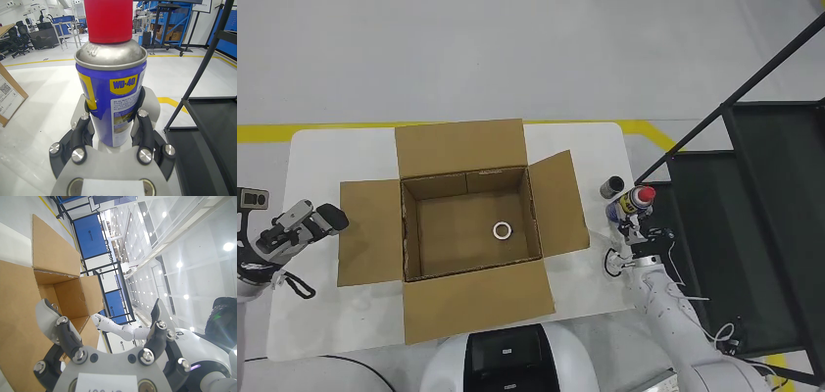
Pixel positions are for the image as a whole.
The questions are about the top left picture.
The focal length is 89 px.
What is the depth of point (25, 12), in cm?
288.6
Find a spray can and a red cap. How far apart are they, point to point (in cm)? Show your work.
Spray can: pixel (111, 78), depth ≈ 6.5 cm
Red cap: pixel (109, 20), depth ≈ 5.7 cm
Offset across the image ≈ 3.8 cm
Depth offset = 6.5 - 5.7 = 0.8 cm
Distance = sqrt(offset across the image^2 + depth offset^2) = sqrt(3.8^2 + 0.8^2) = 3.9 cm
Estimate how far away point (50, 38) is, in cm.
333.2
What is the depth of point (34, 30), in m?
3.343
